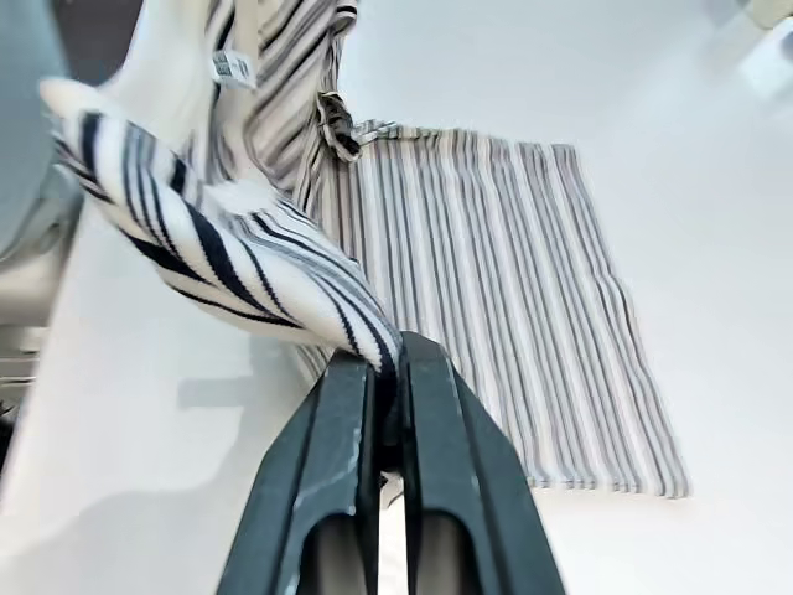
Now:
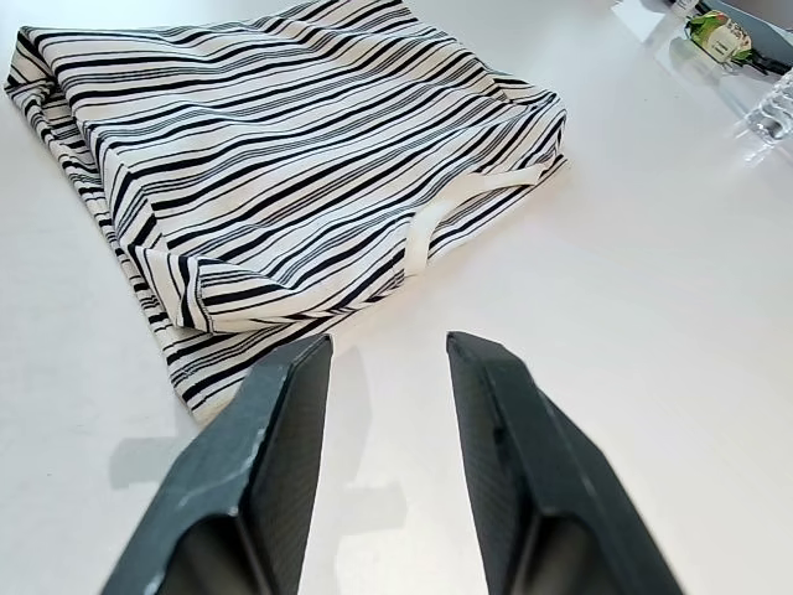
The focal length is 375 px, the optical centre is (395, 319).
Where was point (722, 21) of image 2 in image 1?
out of view
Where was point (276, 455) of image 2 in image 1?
on the gripper
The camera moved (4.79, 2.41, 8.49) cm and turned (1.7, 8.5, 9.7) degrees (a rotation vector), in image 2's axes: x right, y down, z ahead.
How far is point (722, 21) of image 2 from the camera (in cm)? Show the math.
In image 1: out of view, so can't triangulate
Depth by eye ≈ 54.5 cm
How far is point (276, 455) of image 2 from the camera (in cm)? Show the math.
In image 1: it moves with the camera, so can't triangulate
Depth by eye ≈ 6.2 cm
